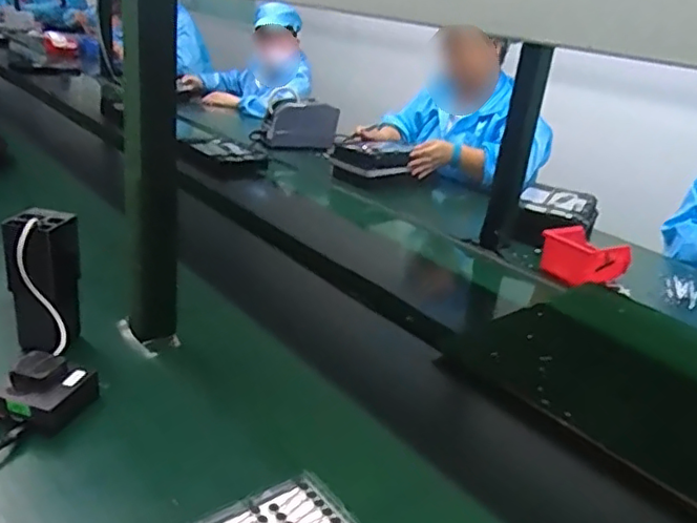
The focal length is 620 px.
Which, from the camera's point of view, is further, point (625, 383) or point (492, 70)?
point (492, 70)

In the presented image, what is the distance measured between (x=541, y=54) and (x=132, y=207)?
0.70 metres

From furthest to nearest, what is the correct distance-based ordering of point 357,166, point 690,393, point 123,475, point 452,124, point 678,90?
1. point 678,90
2. point 452,124
3. point 357,166
4. point 690,393
5. point 123,475

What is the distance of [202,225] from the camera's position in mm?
1244

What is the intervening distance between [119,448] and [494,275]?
0.79m

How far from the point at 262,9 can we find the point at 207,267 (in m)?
1.20

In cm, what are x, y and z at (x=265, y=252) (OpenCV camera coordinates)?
(-17.8, -1.9, 133.0)

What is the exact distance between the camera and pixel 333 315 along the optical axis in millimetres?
1412

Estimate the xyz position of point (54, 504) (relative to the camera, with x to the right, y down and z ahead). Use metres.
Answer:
(-0.247, 0.204, 0.520)

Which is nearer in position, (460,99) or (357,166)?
(357,166)

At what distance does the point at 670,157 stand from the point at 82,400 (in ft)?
6.68

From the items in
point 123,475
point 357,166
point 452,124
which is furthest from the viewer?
point 452,124

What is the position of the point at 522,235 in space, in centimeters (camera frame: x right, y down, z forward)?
(33.3, -4.9, 118.7)

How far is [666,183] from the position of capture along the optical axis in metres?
2.12

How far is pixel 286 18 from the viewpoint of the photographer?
2.15 meters

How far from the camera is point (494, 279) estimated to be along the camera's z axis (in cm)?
119.0

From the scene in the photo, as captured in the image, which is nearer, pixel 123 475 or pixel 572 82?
pixel 123 475

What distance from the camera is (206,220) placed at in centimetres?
124.6

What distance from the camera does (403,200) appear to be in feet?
5.08

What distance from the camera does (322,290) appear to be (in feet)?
4.53

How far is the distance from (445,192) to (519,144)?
0.49 m

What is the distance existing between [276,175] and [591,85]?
1.09 m

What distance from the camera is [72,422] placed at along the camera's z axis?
24.24 inches
